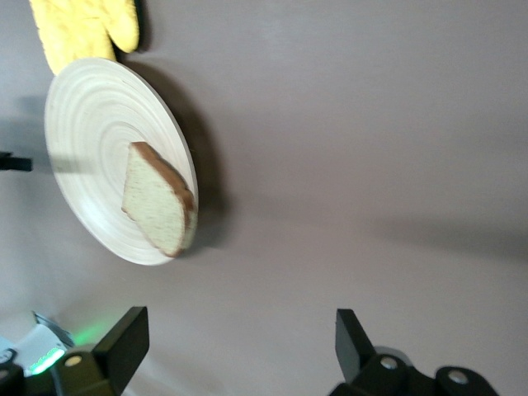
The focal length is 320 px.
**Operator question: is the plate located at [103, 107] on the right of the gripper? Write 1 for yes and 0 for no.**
0

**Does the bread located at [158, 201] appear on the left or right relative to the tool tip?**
Hmm, left.

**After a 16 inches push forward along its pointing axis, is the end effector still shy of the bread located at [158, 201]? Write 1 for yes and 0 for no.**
0

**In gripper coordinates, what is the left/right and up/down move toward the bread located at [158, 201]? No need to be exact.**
Shift 0.13 metres left and 0.03 metres up.

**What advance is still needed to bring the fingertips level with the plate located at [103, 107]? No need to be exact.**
Looks like 0.30 metres.

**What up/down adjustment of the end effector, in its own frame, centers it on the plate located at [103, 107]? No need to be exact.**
The gripper should go 0.15 metres up.

